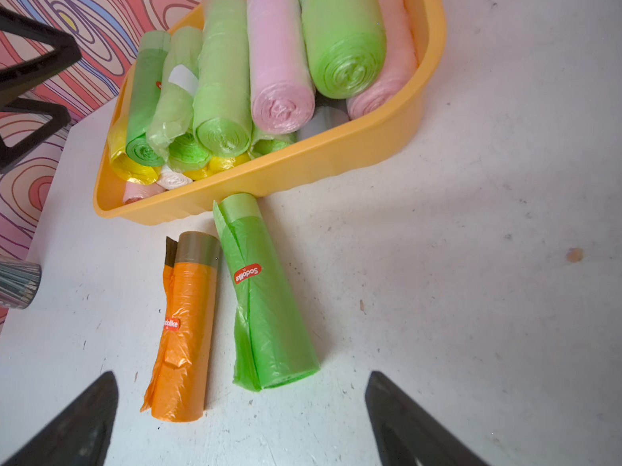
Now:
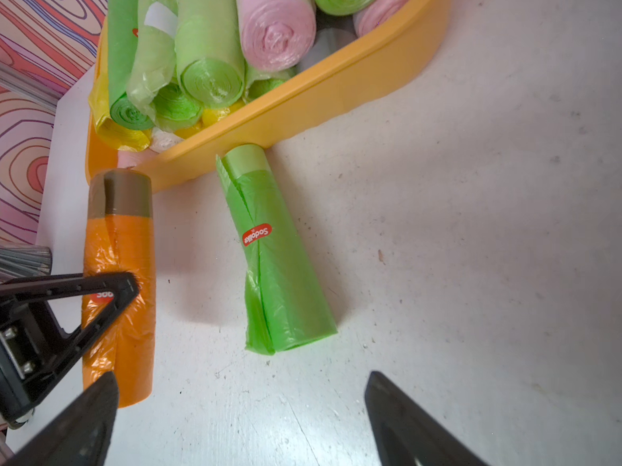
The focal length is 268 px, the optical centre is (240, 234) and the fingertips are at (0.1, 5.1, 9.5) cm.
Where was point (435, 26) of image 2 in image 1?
[411, 118]
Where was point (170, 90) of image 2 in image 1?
[184, 137]
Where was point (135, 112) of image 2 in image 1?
[148, 151]
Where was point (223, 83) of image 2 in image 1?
[232, 138]
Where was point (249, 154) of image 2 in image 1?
[243, 201]
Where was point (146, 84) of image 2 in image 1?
[164, 132]
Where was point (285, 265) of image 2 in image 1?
[273, 304]
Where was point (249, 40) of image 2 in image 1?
[258, 108]
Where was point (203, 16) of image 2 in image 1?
[221, 84]
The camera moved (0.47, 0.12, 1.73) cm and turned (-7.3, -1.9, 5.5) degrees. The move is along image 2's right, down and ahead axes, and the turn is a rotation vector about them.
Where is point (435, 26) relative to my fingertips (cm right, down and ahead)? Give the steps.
Match in image 1: (411, 118)
Lens distortion: small, but non-square pixels can throw off triangulation
Estimated depth ≈ 14.3 cm
Right of the camera ≈ 10.5 cm
Down from the camera ≈ -10.4 cm
Offset = (right, down, depth) - fingertips = (10.5, -10.4, 14.3) - (0.1, 5.1, 9.5) = (10.4, -15.5, 4.8) cm
Between the fingers? no
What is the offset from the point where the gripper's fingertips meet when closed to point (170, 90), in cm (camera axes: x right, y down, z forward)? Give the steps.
Match in image 1: (184, 137)
Lens distortion: small, but non-square pixels can throw off triangulation
Estimated depth ≈ 22.4 cm
Right of the camera ≈ -5.9 cm
Down from the camera ≈ -11.2 cm
Offset = (right, down, depth) - fingertips = (-5.9, -11.2, 22.4) - (0.1, 5.1, 9.5) = (-6.0, -16.3, 12.9) cm
Between the fingers? no
